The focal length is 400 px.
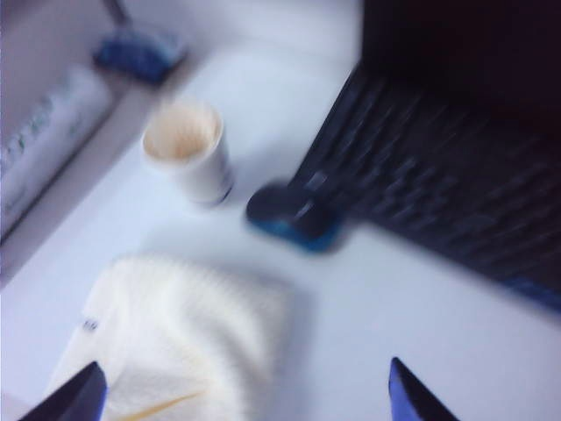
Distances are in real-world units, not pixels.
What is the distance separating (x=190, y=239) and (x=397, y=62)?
254mm

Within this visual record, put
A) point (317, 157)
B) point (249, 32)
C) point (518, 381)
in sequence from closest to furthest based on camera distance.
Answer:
point (518, 381) < point (317, 157) < point (249, 32)

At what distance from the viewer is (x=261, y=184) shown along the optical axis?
0.415m

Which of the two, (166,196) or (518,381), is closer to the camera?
(518,381)

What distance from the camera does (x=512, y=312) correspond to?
326mm

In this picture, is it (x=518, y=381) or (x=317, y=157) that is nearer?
(x=518, y=381)

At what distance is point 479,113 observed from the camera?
1.167 feet

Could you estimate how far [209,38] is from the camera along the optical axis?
547 millimetres

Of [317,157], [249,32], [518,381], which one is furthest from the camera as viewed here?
[249,32]

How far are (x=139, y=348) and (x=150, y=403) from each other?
4.4 cm

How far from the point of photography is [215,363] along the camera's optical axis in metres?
0.300

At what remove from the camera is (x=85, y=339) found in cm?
35.9

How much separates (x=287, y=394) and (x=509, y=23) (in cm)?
31.8

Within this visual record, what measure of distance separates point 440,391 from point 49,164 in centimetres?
48.8

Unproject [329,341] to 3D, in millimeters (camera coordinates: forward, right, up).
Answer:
(333, 36, -110)

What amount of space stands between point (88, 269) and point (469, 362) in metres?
0.351

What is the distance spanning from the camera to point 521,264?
0.320 meters

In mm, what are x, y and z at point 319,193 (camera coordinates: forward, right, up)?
(371, 32, 15)

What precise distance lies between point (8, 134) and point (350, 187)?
0.475 metres

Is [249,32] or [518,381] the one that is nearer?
[518,381]

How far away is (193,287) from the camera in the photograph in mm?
317

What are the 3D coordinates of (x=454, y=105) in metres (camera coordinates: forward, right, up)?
(0.364, 0.153, 0.094)

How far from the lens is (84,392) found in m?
0.089
